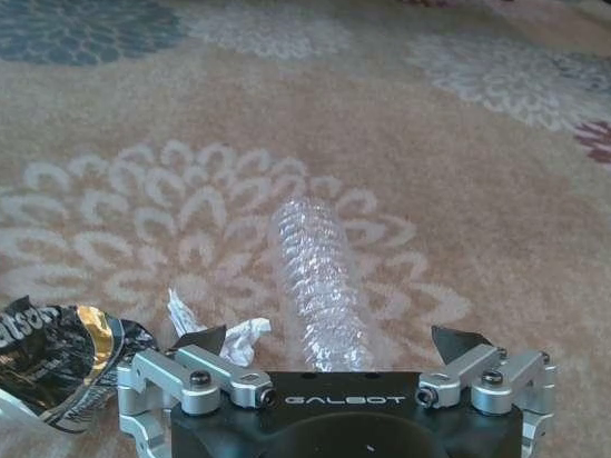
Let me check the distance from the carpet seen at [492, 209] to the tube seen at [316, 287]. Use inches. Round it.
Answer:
Just about 10 inches.
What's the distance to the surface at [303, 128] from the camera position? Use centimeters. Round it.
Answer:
Maybe 56 centimeters.
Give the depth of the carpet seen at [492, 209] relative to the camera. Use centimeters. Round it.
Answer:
48 centimeters or so.
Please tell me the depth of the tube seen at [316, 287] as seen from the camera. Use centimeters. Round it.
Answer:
Depth: 31 centimeters.
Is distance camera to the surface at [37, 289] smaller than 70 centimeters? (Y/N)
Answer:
Y.
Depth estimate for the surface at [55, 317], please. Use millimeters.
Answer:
Roughly 275 millimeters from the viewpoint.
